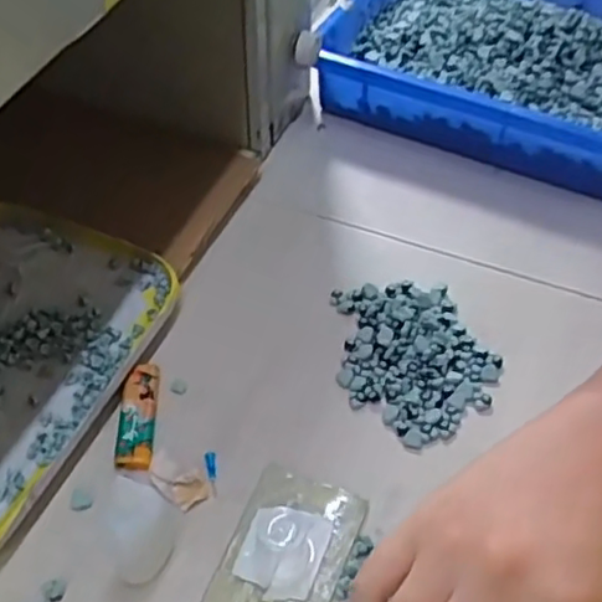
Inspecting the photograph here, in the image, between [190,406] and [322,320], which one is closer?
[190,406]

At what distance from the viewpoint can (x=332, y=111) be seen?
29.01 inches

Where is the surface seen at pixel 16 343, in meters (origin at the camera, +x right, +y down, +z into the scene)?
(-0.195, 0.030, 0.521)

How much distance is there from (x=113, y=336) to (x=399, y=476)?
0.218m

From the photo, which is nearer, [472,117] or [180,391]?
[180,391]

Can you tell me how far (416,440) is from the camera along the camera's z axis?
0.494 m

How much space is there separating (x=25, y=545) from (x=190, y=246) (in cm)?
27.7

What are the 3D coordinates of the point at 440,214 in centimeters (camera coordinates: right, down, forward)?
(11.4, -6.9, 64.3)

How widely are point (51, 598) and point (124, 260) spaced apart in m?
0.259

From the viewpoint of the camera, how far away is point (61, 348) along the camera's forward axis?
0.518 meters

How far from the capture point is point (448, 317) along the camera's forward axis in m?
0.565

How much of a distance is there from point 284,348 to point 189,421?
3.76 inches

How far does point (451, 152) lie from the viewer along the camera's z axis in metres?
0.698

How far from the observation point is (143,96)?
0.661 metres

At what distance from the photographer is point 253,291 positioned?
59.9 centimetres

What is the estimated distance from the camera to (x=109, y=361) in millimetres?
513

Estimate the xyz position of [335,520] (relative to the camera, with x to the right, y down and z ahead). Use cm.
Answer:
(2.1, 13.4, 45.0)

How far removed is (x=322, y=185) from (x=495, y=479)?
430mm

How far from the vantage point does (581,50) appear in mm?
764

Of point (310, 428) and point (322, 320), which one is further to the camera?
point (322, 320)

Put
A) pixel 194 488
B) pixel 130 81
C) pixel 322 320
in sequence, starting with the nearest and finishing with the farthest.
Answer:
1. pixel 194 488
2. pixel 322 320
3. pixel 130 81

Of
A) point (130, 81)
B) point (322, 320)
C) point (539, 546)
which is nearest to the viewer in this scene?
point (539, 546)

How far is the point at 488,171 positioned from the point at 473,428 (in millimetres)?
270
